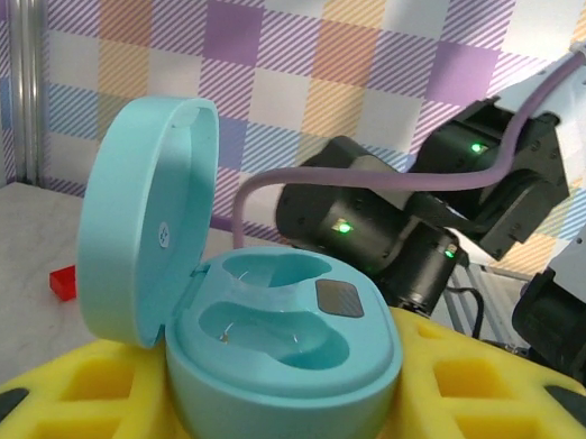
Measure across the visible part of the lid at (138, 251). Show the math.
Real span ~ 3.6 cm
Endpoints: (122, 341), (168, 98)
Span in pixels = sqrt((168 - 122)**2 + (341 - 98)**2) = 247 px
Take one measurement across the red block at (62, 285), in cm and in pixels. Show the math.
Real span ~ 3.5 cm
Endpoints: (62, 268), (62, 300)
Span in pixels = 300 - 268 = 32 px
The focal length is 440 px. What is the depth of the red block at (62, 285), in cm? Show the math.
Depth = focal length * real span / span in pixels = 440 * 3.5 / 32 = 48.1 cm
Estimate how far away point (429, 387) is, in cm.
6.2
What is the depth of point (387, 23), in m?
0.65
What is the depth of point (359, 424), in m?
0.06
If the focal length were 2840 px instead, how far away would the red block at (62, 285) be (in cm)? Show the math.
Depth = focal length * real span / span in pixels = 2840 * 3.5 / 32 = 310.6 cm
